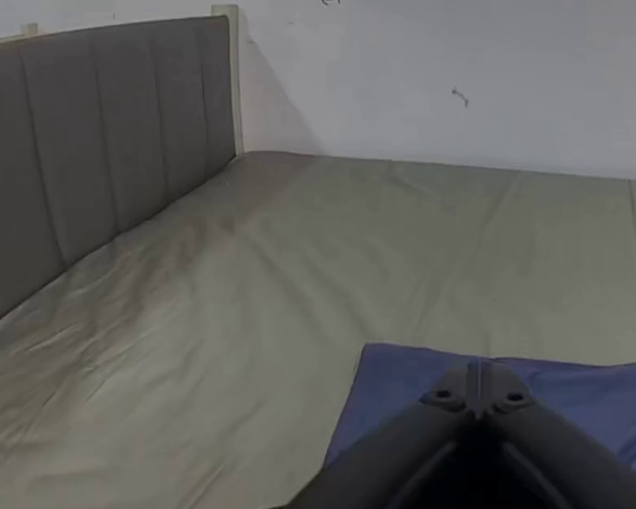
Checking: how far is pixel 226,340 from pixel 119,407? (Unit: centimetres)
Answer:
15.4cm
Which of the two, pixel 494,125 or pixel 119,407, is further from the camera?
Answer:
pixel 494,125
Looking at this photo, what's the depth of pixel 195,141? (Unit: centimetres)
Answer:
102.8cm
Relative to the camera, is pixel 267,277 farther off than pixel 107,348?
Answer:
yes
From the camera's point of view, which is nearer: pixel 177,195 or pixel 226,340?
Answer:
pixel 226,340
